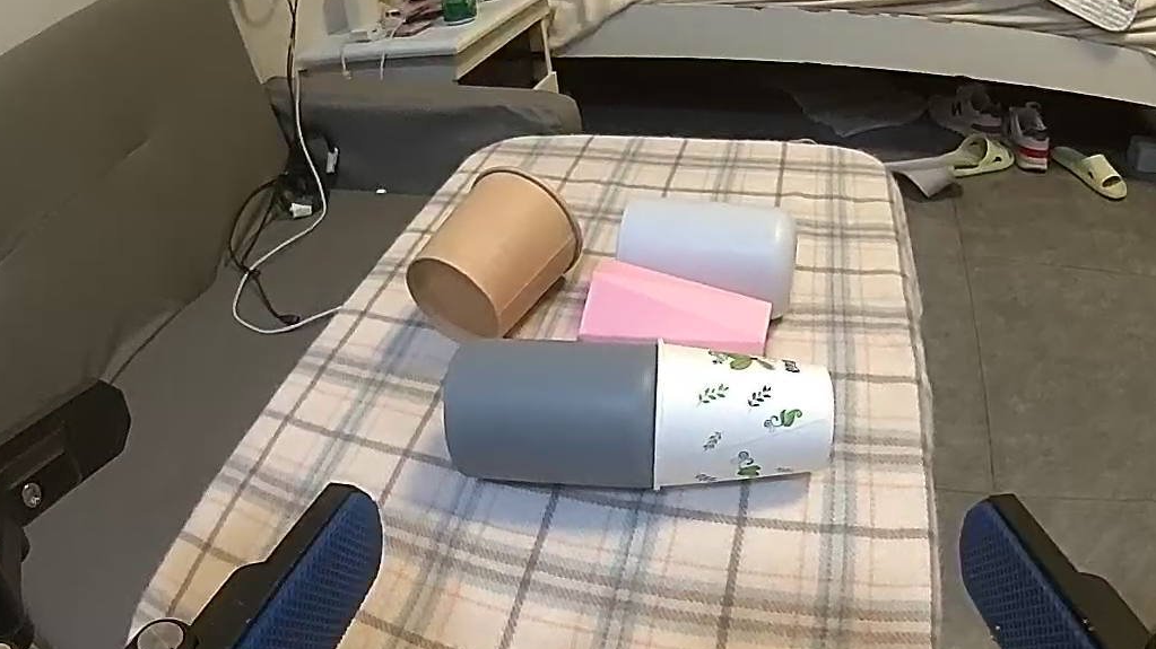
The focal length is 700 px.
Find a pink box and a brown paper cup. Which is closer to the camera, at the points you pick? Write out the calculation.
Pink box: at (675, 312), depth ≈ 36.2 cm
Brown paper cup: at (496, 265), depth ≈ 39.9 cm
Comparison: 36.2 < 39.9
Answer: pink box
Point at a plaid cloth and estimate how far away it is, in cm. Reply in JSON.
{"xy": [628, 641], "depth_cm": 27.2}
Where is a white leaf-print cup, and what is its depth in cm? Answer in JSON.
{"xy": [741, 424], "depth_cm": 30.4}
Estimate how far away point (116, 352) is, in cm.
71.1
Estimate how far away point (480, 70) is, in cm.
133.8
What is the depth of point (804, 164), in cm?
60.1
